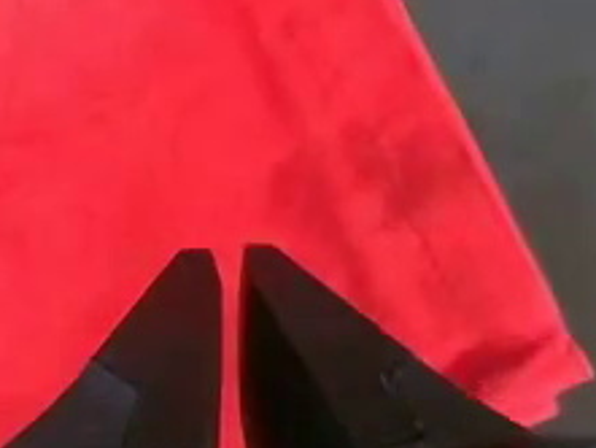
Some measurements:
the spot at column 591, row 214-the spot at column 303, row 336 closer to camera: the spot at column 303, row 336
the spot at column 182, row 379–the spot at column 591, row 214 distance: 9.6 cm
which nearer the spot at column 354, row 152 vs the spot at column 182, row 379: the spot at column 182, row 379
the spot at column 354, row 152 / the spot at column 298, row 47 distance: 1.9 cm
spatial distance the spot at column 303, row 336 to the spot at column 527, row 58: 8.5 cm
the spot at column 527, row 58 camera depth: 14.7 cm
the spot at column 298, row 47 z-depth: 14.1 cm
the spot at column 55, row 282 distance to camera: 14.5 cm
